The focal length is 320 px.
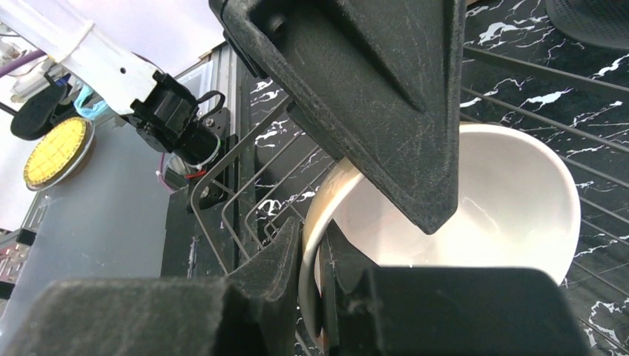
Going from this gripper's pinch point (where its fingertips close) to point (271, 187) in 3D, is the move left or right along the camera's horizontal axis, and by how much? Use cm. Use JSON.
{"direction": "left", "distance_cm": 5.0}

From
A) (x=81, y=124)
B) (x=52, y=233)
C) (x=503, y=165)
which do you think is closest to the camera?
(x=503, y=165)

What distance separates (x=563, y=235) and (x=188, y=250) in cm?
41.4

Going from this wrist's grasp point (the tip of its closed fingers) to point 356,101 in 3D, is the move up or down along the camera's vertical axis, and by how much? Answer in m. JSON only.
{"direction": "up", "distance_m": 0.040}

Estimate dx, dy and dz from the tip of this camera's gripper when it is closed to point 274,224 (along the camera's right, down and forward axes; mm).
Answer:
(-41, 35, 244)

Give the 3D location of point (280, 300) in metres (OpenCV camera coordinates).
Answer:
(-0.007, 0.025, 0.067)

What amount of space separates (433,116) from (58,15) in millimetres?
396

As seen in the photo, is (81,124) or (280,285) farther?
(81,124)

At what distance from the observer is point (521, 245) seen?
0.491 feet

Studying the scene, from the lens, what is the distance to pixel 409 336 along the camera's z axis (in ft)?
0.100

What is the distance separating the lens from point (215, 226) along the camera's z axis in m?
0.439

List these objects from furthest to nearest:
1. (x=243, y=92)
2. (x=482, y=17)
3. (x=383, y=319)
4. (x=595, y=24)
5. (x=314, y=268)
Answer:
(x=243, y=92) > (x=482, y=17) > (x=595, y=24) > (x=314, y=268) > (x=383, y=319)

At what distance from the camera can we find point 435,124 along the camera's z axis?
94 mm

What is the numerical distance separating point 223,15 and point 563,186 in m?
0.134

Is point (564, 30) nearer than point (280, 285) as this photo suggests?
No

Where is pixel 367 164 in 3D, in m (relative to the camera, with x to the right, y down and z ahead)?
(0.015, -0.005, 0.091)

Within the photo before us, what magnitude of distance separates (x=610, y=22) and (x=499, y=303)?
441mm

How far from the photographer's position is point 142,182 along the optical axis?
0.574 m

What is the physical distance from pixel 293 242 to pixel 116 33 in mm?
739

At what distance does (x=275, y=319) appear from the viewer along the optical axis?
60 millimetres

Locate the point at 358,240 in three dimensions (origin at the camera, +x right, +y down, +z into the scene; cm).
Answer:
(2.2, 3.0, 16.5)

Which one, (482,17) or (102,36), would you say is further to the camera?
(482,17)

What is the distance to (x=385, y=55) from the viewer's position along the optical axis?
8.7 centimetres

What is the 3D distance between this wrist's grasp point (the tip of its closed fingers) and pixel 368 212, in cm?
3.8

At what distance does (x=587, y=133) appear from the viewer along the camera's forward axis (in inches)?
11.14

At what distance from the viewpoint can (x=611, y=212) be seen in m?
0.246

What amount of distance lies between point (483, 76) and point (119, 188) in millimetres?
625
